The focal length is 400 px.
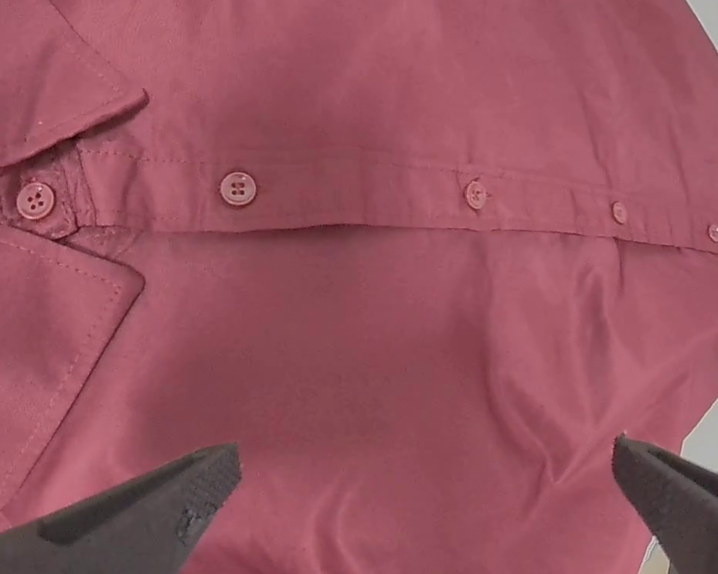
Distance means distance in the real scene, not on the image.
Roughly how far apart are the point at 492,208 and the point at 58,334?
159 mm

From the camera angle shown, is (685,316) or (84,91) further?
(685,316)

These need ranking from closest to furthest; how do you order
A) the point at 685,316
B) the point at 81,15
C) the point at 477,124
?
the point at 81,15
the point at 477,124
the point at 685,316

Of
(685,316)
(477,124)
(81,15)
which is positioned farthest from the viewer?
(685,316)

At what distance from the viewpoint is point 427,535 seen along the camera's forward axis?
147mm

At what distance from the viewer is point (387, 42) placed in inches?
5.21

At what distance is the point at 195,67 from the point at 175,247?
60 millimetres

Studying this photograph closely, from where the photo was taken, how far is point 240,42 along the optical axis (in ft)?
0.390

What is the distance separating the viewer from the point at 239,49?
119 mm

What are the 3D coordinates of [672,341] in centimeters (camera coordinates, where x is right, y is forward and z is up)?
(18.1, 18.9, -3.6)

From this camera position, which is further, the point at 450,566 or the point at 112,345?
the point at 450,566

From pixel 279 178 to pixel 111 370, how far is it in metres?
0.080

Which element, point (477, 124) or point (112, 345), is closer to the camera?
point (112, 345)

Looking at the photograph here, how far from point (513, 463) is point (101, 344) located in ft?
0.549

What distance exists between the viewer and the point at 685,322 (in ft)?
0.640

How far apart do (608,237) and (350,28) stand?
0.506 ft

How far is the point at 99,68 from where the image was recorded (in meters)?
0.108

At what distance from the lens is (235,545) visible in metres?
0.123

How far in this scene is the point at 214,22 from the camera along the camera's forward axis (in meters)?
0.116

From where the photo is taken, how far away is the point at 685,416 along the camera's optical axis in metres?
0.205

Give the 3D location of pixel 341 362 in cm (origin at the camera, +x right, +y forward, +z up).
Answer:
(-0.6, 13.8, -2.6)

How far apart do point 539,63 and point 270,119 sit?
0.126 meters

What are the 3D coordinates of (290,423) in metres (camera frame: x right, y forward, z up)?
(-0.023, 0.130, -0.045)
